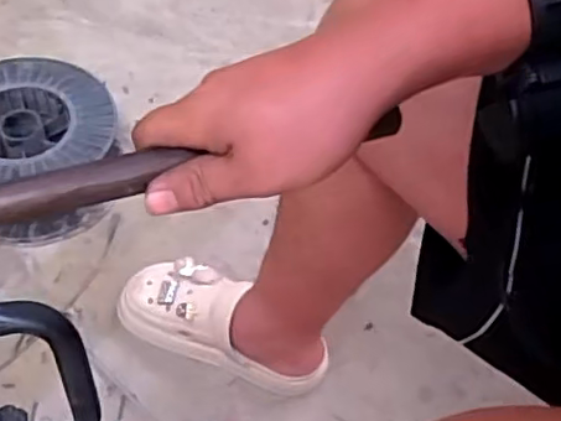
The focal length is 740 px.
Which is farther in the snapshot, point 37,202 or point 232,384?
point 232,384

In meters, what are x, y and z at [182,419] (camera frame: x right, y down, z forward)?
(-0.120, 0.253, 0.887)

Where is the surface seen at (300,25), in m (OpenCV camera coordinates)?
(0.034, -0.346, 1.385)

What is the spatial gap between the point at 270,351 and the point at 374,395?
15.6 centimetres

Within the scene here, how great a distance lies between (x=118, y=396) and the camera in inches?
35.40

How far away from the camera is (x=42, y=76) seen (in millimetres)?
1078

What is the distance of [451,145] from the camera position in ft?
1.66

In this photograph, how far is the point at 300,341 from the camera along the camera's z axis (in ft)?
2.74

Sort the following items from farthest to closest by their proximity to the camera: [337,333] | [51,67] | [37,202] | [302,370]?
1. [51,67]
2. [337,333]
3. [302,370]
4. [37,202]

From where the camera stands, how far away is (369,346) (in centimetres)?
97.3

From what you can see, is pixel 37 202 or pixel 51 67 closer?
pixel 37 202

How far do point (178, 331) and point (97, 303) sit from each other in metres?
0.15

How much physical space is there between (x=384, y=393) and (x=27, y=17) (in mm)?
939

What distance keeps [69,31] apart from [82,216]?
1.473 feet

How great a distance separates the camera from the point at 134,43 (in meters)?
1.30

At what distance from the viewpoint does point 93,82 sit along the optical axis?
1.09 meters

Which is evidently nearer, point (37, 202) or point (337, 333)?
point (37, 202)

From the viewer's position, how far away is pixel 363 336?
0.98 metres

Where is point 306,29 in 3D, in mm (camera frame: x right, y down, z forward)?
(45, -340, 1390)

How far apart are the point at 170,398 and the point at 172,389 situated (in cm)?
1.1

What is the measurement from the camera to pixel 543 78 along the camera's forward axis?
0.37 m

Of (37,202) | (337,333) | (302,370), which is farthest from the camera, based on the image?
(337,333)

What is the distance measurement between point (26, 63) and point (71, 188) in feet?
2.70
